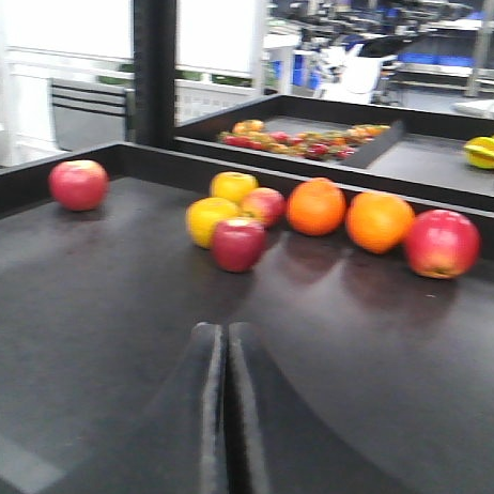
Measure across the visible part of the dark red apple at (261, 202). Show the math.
True size ~ 6.9 cm
Edges: (247, 194), (281, 215)
Apparent size = sqrt((281 - 247)**2 + (215 - 194)**2) = 40 px
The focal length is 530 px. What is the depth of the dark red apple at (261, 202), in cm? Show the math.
Distance = focal length * true size / apparent size = 530 * 6.9 / 40 = 91.4 cm
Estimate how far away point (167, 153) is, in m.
1.09
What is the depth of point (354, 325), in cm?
64.2
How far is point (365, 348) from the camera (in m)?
0.60
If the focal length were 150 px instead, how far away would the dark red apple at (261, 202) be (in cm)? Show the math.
Distance = focal length * true size / apparent size = 150 * 6.9 / 40 = 25.9 cm
